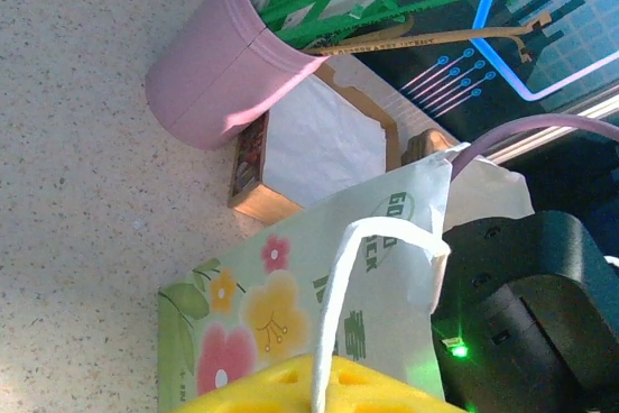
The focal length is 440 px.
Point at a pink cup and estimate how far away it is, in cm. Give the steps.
Pixel: (225, 69)
Endpoints: (184, 27), (263, 112)
Span in pixels = √((263 − 184)² + (112 − 27)²) = 116 px
Physical span ≈ 9.4 cm
Distance from the camera = focal length × physical span / span in pixels = 440 × 9.4 / 116 = 35.7 cm
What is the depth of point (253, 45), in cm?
32.3
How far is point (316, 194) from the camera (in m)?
0.480
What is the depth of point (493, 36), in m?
0.303
